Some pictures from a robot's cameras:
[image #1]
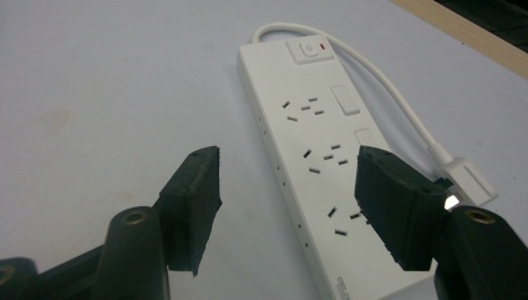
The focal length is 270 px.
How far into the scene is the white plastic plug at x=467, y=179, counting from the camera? 19.1 cm.
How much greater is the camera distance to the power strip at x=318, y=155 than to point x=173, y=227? 12.5 cm.
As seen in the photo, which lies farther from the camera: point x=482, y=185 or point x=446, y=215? Point x=482, y=185.
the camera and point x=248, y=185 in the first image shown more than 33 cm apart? No.
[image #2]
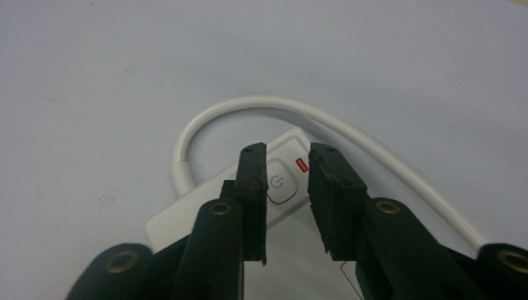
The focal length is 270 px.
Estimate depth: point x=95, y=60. 17.3 cm.
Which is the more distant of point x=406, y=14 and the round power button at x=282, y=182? Point x=406, y=14.
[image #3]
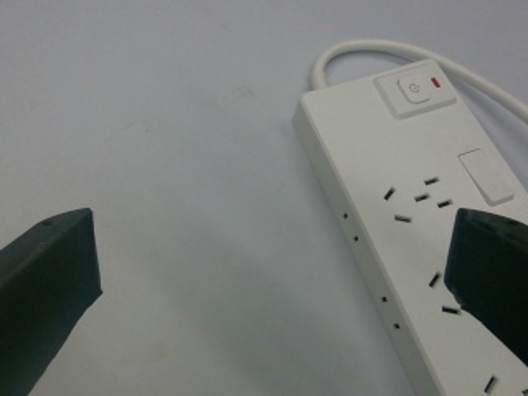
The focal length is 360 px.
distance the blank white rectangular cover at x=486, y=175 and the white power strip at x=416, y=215 4.2 cm.
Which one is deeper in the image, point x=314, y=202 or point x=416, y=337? Point x=314, y=202.
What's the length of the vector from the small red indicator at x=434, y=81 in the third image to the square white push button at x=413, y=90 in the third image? 1.4 cm.
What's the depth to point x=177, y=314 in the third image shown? 17.1 cm.
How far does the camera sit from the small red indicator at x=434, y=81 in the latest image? 20.3 cm.
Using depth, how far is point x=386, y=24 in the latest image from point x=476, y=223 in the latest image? 21.5 cm.
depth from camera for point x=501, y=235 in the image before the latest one 13.2 cm.
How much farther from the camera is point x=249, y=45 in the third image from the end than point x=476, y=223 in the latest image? 15.0 cm.
